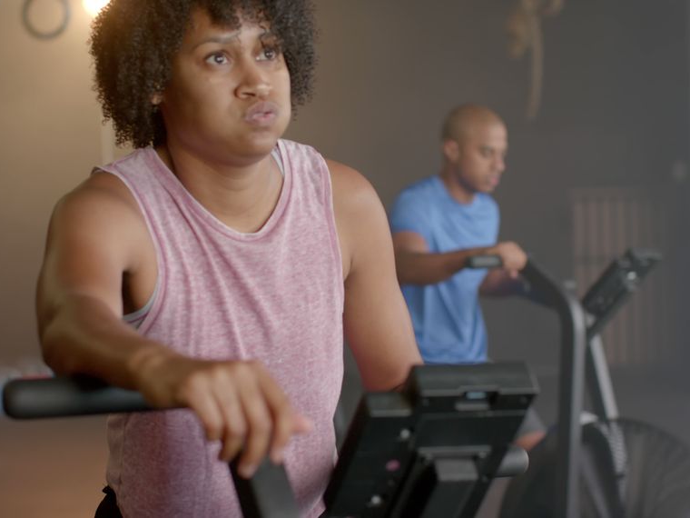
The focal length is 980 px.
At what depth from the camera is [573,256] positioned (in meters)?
5.48

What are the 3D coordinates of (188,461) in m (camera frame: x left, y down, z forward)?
(0.17, 0.22, 1.06)

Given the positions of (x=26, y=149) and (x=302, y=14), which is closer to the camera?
(x=302, y=14)

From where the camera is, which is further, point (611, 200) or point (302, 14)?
point (611, 200)

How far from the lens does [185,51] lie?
1.06 metres

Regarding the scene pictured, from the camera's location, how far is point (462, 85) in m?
5.08

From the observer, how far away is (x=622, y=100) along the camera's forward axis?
5.33 m

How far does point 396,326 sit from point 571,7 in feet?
14.9

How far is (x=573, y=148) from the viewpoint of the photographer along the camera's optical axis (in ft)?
17.9

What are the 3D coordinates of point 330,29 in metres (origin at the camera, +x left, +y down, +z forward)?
(0.06, -0.90, 3.84)

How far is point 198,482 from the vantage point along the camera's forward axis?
1.06 metres

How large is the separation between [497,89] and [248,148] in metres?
4.42

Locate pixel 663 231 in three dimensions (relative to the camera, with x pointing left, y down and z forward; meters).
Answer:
(-1.75, -0.15, 5.44)

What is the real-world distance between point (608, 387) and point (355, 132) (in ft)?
7.00

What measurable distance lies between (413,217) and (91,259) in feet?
5.30

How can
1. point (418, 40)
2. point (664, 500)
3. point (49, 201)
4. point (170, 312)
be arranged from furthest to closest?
point (418, 40), point (49, 201), point (664, 500), point (170, 312)

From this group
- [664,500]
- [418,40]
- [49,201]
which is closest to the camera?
[664,500]

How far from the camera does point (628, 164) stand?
5.45 m

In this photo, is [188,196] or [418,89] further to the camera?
[418,89]

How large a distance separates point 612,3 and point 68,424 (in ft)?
11.6

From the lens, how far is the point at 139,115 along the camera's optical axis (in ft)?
3.79

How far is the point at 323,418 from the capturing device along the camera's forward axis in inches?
43.1

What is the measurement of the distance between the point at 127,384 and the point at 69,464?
2.94 meters
